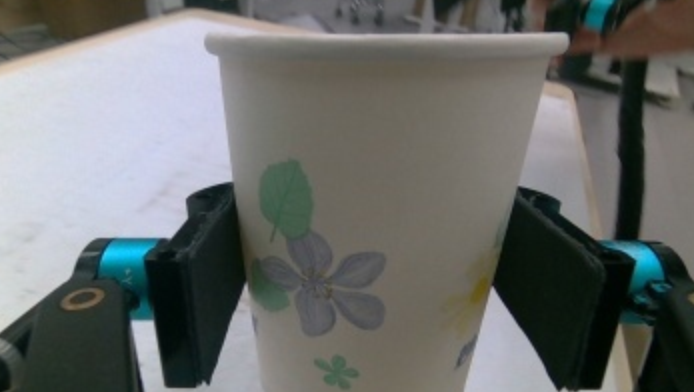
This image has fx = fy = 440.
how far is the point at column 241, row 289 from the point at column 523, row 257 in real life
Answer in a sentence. The actual distance between the point at column 523, row 257 and the point at column 241, row 289 is close to 59 mm.
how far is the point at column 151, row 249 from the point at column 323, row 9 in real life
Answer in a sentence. The actual distance between the point at column 323, row 9 and the point at column 151, row 249 is close to 3551 mm.
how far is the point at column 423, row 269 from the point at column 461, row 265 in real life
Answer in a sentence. The actual distance between the point at column 461, row 265 and the point at column 423, row 269 is close to 8 mm.
